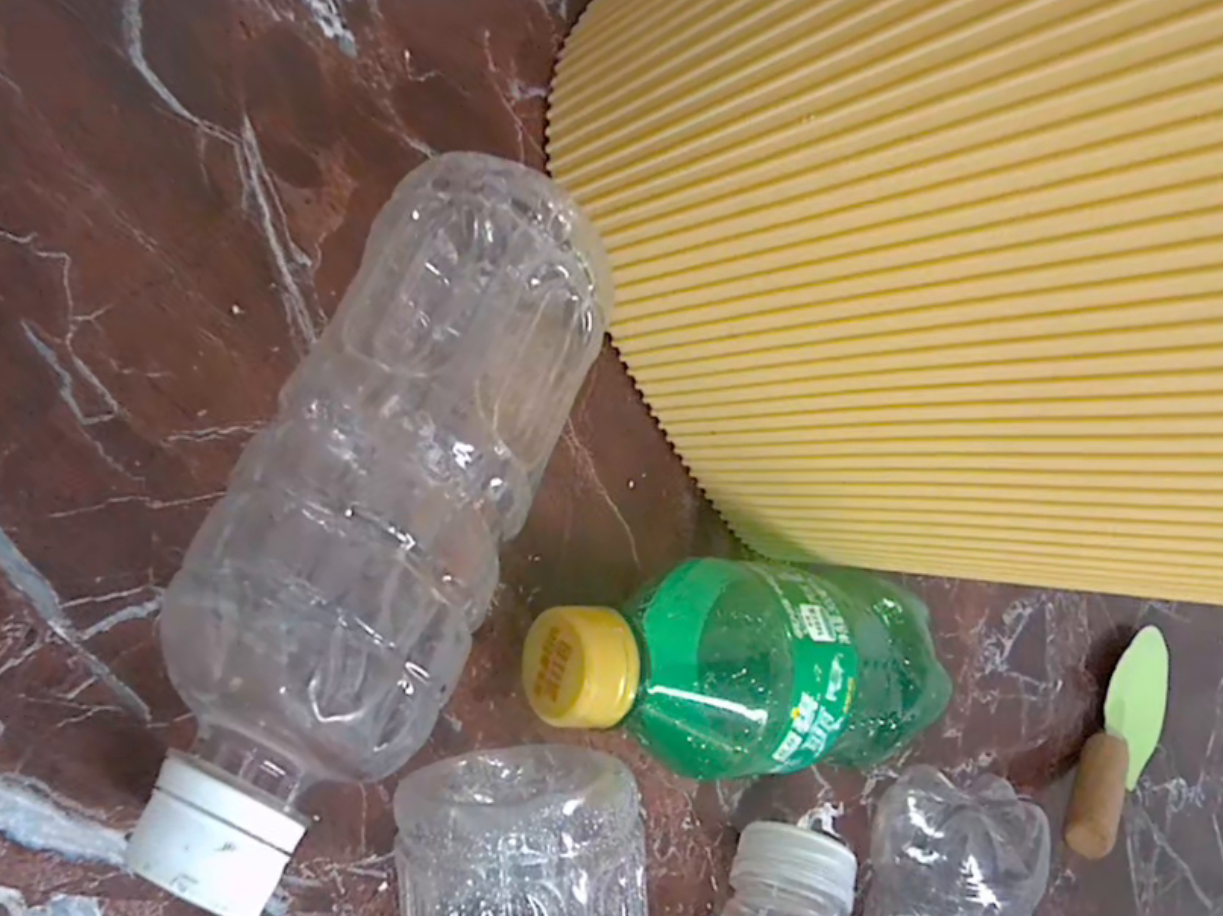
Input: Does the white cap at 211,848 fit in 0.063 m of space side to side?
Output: yes
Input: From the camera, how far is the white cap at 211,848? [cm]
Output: 19.7
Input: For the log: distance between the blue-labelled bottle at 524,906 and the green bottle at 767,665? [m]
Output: 0.094
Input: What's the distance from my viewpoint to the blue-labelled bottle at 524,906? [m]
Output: 0.235
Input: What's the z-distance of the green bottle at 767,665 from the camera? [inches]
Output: 11.0
